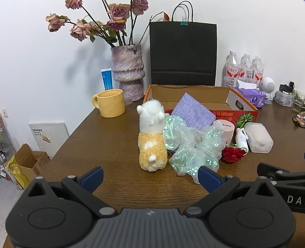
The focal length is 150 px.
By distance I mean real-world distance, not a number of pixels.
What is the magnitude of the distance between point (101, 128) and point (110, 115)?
0.072 m

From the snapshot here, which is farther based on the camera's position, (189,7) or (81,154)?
(189,7)

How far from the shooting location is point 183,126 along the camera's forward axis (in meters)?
0.281

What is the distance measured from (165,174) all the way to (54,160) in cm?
28.4

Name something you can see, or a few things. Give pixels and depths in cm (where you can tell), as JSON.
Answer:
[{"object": "yellow-and-white plush alpaca", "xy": [152, 144], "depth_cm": 27.4}, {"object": "purple cloth", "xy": [194, 112], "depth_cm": 34.2}, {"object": "frosted plastic case", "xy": [258, 137], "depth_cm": 29.7}, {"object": "open cardboard box", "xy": [193, 92]}, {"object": "yellow mug", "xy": [111, 103], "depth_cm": 48.5}, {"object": "iridescent green ribbon bow", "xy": [193, 148], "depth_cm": 27.1}]

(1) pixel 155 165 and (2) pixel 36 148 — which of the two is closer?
(1) pixel 155 165

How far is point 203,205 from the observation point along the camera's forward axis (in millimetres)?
61

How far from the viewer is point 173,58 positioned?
1.709 feet

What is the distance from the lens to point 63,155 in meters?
0.339

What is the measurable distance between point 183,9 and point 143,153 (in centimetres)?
62.9

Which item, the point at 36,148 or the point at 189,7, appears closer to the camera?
the point at 189,7

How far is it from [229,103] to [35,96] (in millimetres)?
1147

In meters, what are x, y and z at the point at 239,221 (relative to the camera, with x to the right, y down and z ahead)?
(0.036, 0.039, 0.044)

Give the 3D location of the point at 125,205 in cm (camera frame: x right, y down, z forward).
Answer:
(-4.5, 13.6, 21.8)

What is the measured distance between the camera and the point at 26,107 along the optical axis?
83.1cm

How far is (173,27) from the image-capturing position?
0.465 m

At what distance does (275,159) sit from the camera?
0.272 metres

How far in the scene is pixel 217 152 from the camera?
262 mm
